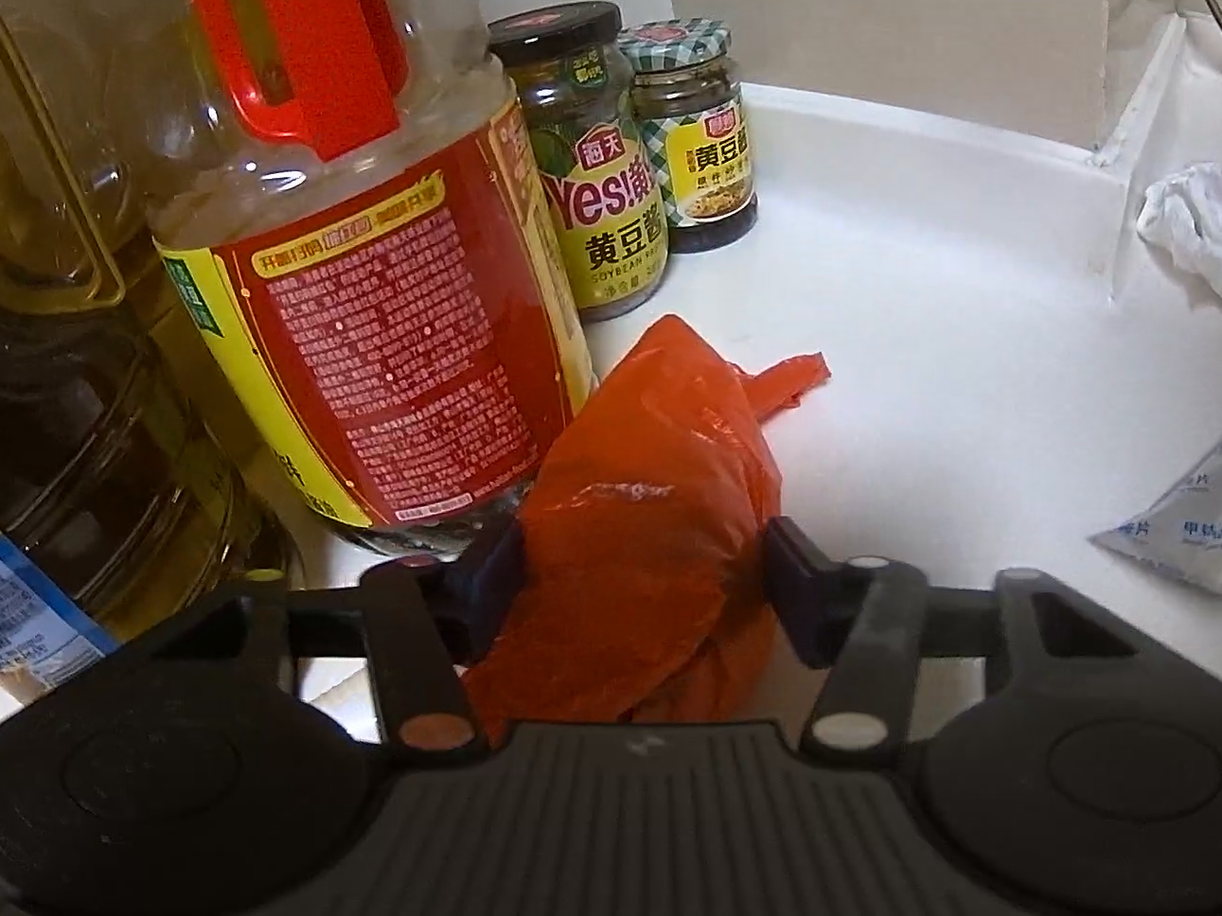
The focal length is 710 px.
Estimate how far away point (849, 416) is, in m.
0.230
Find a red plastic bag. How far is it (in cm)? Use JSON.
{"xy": [639, 616], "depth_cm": 12.2}
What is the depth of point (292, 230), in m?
0.138
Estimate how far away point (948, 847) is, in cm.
4.3
